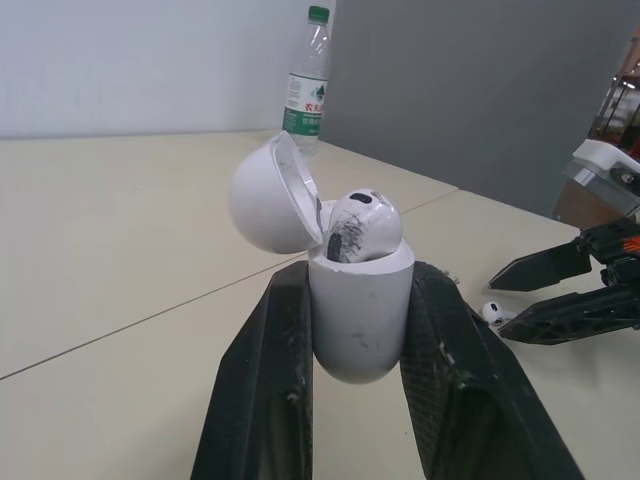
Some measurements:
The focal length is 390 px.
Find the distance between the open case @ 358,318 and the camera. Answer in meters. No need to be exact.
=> 0.07 meters
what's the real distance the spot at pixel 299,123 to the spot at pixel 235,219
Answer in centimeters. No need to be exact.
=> 59 centimeters
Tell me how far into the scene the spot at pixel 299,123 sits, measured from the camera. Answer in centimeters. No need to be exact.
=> 63 centimeters
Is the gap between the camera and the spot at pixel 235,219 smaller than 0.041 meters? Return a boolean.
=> false
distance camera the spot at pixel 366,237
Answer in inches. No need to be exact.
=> 3 inches
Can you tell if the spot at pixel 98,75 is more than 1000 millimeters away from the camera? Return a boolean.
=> false
